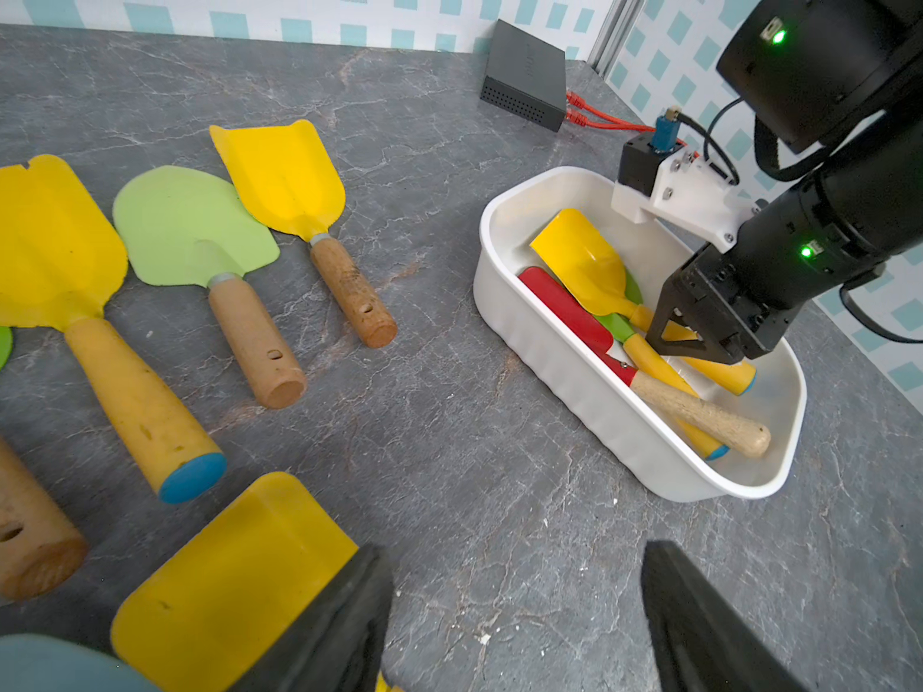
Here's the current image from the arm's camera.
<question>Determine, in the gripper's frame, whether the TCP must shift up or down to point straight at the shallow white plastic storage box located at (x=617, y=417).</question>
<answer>In the end effector's frame, the vertical direction toward the shallow white plastic storage box located at (x=617, y=417) is down.</answer>
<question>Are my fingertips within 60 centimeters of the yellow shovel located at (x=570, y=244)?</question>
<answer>yep</answer>
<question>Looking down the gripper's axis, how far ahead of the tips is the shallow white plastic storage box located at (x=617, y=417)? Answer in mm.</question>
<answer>138 millimeters forward.</answer>
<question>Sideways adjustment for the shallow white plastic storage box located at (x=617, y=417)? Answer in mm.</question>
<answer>Roughly 66 millimeters to the right for the shallow white plastic storage box located at (x=617, y=417).</answer>
